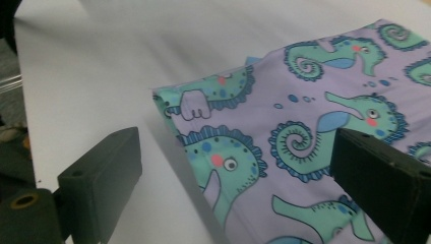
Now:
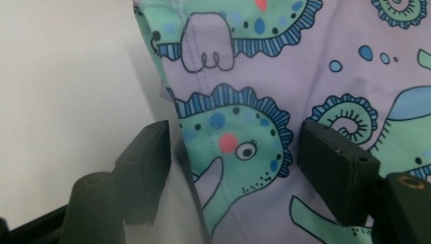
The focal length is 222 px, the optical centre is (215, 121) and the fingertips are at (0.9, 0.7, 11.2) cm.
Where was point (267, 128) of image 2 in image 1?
[240, 148]
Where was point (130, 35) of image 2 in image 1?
[145, 113]
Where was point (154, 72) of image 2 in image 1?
[165, 133]
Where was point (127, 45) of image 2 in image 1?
[144, 118]
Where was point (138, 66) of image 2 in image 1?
[154, 133]
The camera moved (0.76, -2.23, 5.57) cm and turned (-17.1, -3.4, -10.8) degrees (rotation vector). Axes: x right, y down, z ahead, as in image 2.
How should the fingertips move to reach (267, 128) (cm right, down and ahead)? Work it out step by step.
Same point in image 1: (240, 148)
Lens distortion: small
With the camera's turn undone = (240, 148) rotated by (17.1, 3.4, 10.8) degrees = (254, 87)
Disparity in y = 87 - 128 = -41 px
Pixels from centre = 87 - 121 = -34 px
Depth = (focal length * move down - pixels from centre * move ahead) / disparity = (222 * (-2.23) - (-34) * 5.57) / (-41) = (-495.06 - (-189.38)) / (-41) = -305.68 / (-41) = 7.5 cm
Right of the camera = (x - centre x) * depth / focal length = (267 - 215) * 7.5 / 222 = 1.8 cm
Down from the camera = (y - centre y) * depth / focal length = (128 - 121) * 7.5 / 222 = 0.2 cm
Offset = (right, down, depth) - fingertips = (1.8, 0.2, 7.5) - (0.9, 0.7, 11.2) = (0.9, -0.5, -3.7) cm
Between the fingers? maybe
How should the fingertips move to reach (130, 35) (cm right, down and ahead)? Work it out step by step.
Same point in image 1: (145, 113)
Lens distortion: small
With the camera's turn undone = (145, 113) rotated by (17.1, 3.4, 10.8) degrees = (164, 32)
Disparity in x = 164 - 130 = 34 px
Pixels from centre = 164 - 215 = -51 px
Depth = (focal length * move right - pixels from centre * move ahead) / disparity = (222 * 0.76 - (-51) * 5.57) / 34 = (168.72 - (-284.07)) / 34 = 452.79 / 34 = 13.3 cm
Right of the camera = (x - centre x) * depth / focal length = (130 - 215) * 13.3 / 222 = -5.1 cm
Down from the camera = (y - centre y) * depth / focal length = (35 - 121) * 13.3 / 222 = -5.2 cm
Offset = (right, down, depth) - fingertips = (-5.1, -5.2, 13.3) - (0.9, 0.7, 11.2) = (-6.0, -5.9, 2.1) cm
Between the fingers? no
